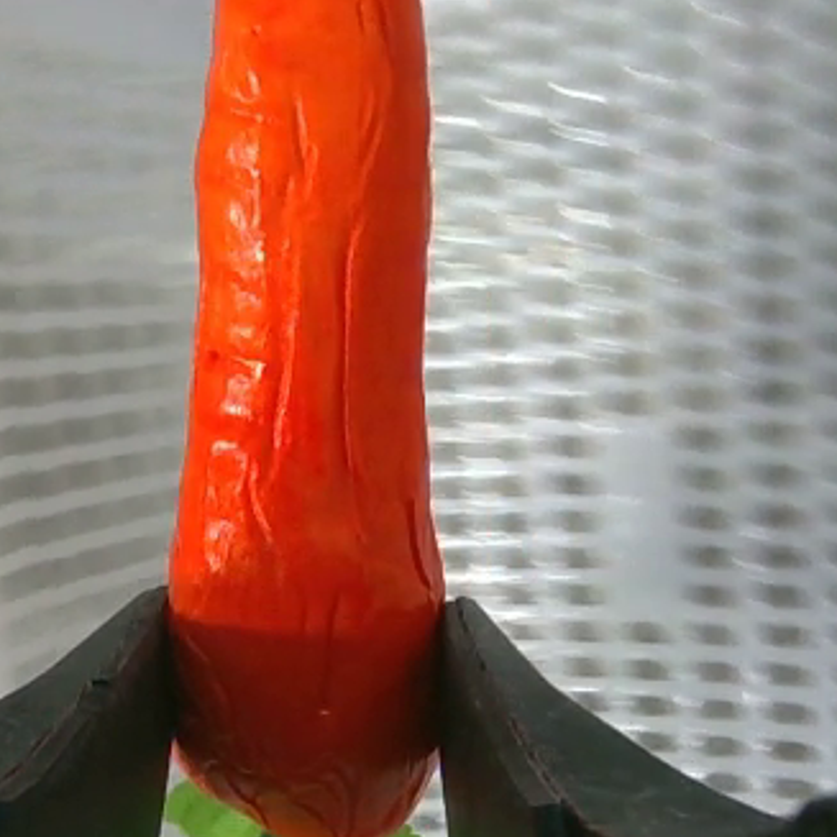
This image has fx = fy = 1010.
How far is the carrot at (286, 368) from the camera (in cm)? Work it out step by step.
Actual span ≈ 2.8 cm
Edge pixels: (193, 368), (421, 368)
Apparent span = 421 - 193 = 228 px
Depth = focal length * actual span / apparent span = 1010 * 2.8 / 228 = 12.4 cm
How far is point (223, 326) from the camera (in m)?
0.12
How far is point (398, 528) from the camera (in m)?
0.12
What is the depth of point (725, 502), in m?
0.24
